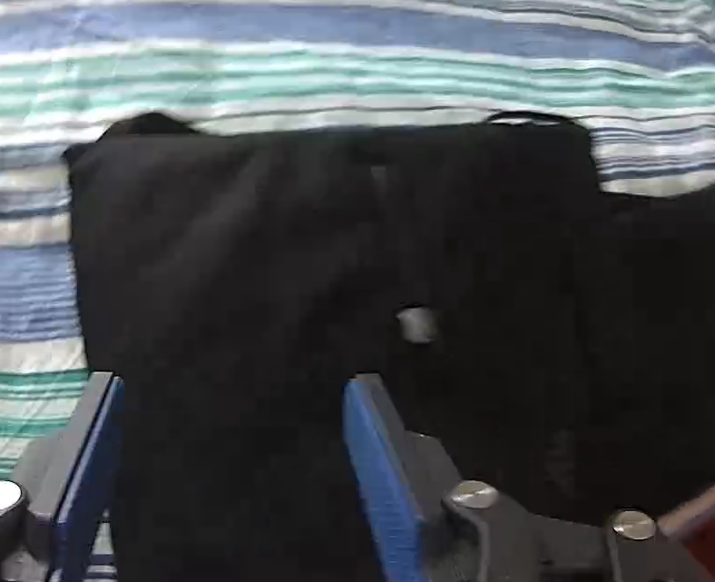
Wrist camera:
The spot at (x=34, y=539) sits 2.5in from the camera.
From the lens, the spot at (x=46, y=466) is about 3.0in away.
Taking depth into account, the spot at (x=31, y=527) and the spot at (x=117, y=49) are 13.0in apart.
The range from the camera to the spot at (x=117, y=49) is 12.2in.
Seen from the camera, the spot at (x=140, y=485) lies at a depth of 7.3in.
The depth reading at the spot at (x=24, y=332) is 8.1in.
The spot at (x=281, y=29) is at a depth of 14.2in.
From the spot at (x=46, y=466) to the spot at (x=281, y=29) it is 14.0in.
